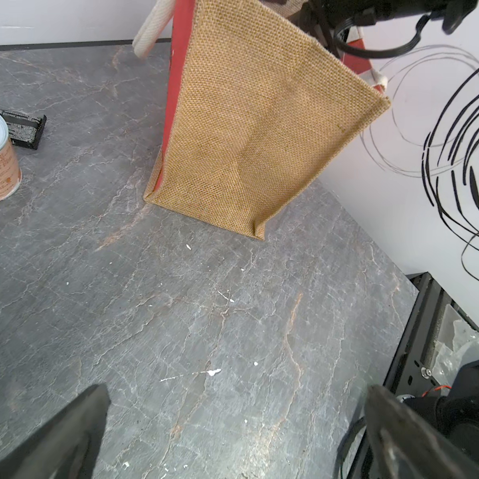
With respect to the gripper, is the brown jute tote bag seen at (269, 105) located on the left or on the right? right
how much up/down does the arm need to go, in the gripper's own frame, to face the brown jute tote bag straight on
Answer in millimeters. up: 81
what is distance of the brown jute tote bag to the camera
Answer in millimeters. Digits only. 277
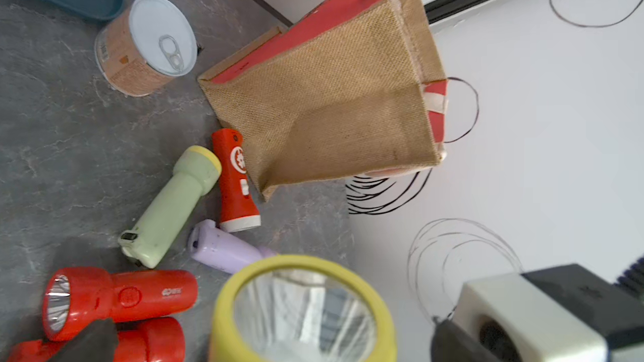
With respect to the gripper, is the blue tray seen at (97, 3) located on the left or on the right? left
how much up/down does the arm need to go, in the gripper's own frame, to face the blue tray straight on
Answer in millimeters. up: 46
what is distance of the blue tray to the camera
Answer in millimeters. Digits only. 339
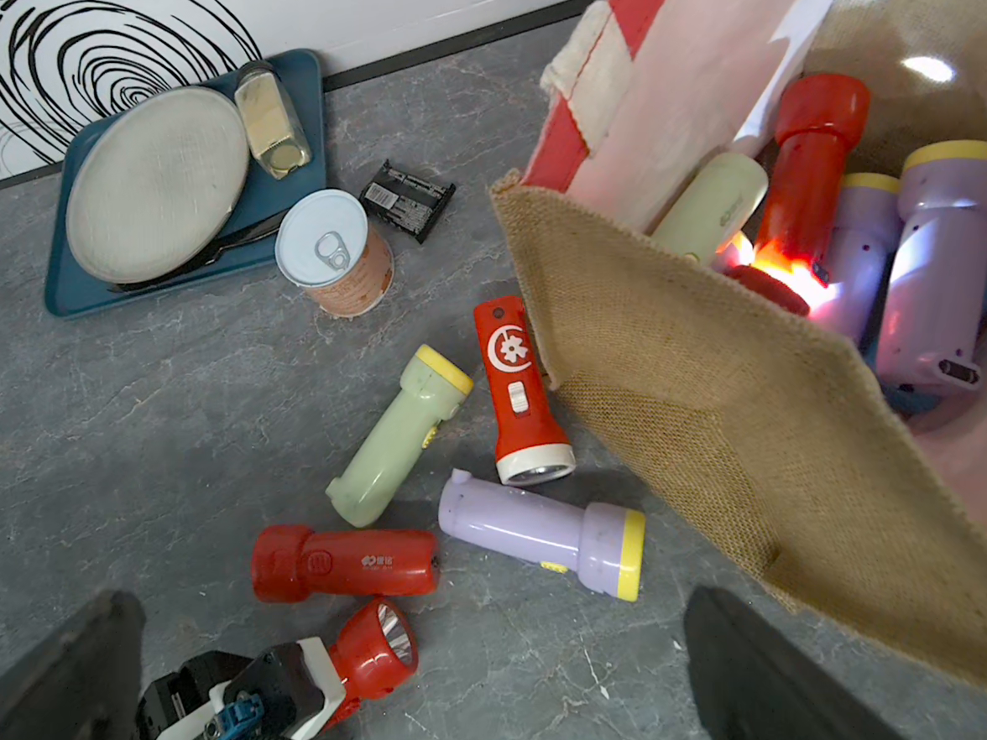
With respect to the gripper, is the red flashlight seen at (362, 563) located on the left or on the right? left
what is distance of the red flashlight seen at (362, 563) to the camera
Answer in millimeters. Digits only. 352
